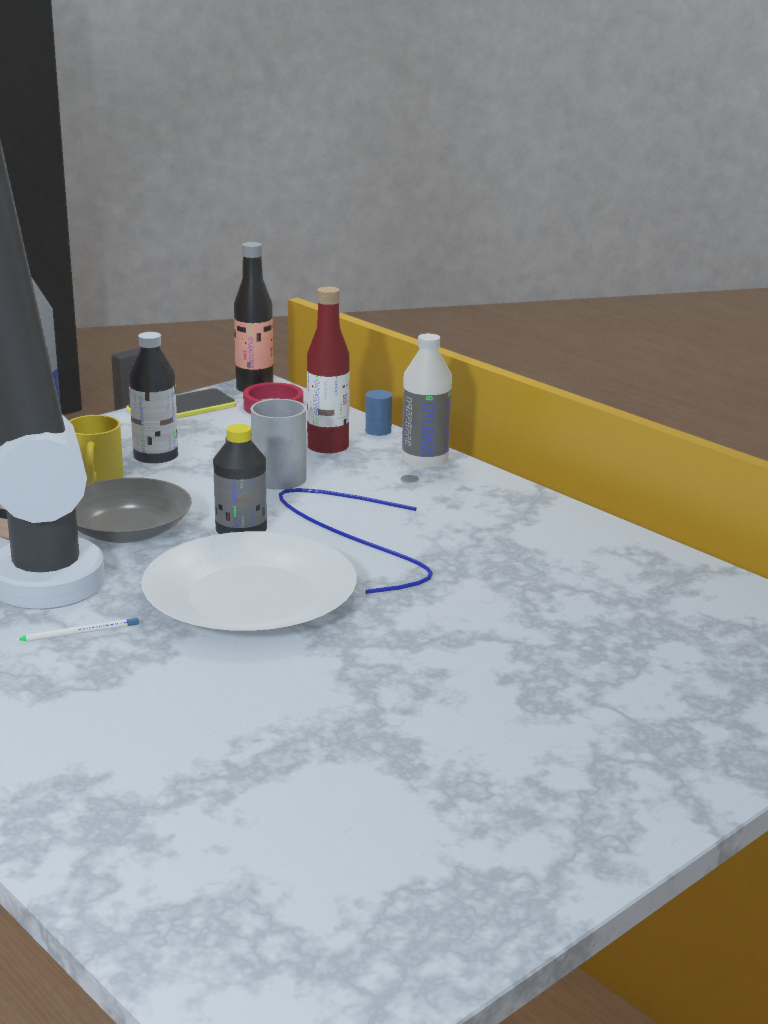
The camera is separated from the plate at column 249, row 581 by 1.6 m.
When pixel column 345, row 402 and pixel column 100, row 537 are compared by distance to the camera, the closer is pixel column 100, row 537.
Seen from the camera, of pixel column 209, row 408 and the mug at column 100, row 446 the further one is pixel column 209, row 408.
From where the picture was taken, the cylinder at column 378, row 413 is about 2.1 m away.
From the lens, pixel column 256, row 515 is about 1.7 m away.
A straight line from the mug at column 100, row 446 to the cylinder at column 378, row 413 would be 0.4 m long.
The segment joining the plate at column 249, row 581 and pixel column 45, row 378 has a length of 0.3 m.
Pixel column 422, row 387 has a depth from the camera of 1.9 m.
